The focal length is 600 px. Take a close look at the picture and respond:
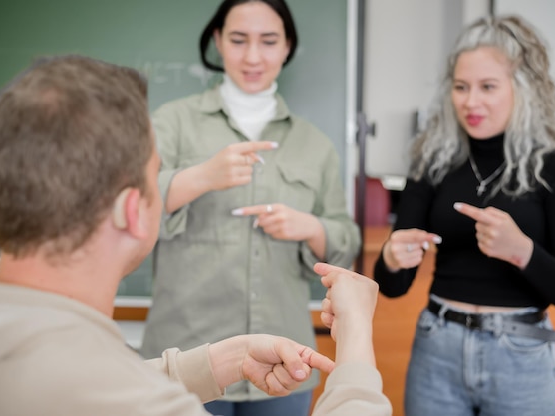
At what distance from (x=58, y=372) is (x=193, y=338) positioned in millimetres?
887

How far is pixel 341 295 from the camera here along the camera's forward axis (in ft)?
2.24

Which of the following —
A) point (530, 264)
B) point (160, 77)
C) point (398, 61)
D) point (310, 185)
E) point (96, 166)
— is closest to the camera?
point (96, 166)

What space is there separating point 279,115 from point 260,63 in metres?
0.14

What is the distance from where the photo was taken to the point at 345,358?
0.64m

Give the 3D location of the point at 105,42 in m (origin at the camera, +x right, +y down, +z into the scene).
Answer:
(-0.56, -0.54, 1.97)

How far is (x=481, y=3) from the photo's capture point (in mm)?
2265

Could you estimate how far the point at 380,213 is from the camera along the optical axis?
225 cm

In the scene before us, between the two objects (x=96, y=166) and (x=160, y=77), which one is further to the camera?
(x=160, y=77)

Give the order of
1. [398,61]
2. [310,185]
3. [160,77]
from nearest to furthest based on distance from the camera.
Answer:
[310,185] < [160,77] < [398,61]

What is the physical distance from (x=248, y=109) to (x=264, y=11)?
23cm

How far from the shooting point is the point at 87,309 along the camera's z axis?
0.58 meters

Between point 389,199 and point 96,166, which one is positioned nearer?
point 96,166

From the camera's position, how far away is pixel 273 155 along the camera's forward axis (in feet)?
4.73

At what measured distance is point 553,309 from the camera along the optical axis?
7.28 feet

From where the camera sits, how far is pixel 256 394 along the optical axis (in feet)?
4.38

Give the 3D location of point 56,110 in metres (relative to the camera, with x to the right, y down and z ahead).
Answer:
(-0.21, -0.09, 0.57)

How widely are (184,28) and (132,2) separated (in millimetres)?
188

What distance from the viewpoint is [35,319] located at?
523mm

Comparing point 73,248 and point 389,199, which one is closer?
point 73,248

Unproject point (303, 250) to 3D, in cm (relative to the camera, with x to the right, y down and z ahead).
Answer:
(6, 10, 144)

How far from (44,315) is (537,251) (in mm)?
1005

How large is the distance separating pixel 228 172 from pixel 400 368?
126 centimetres
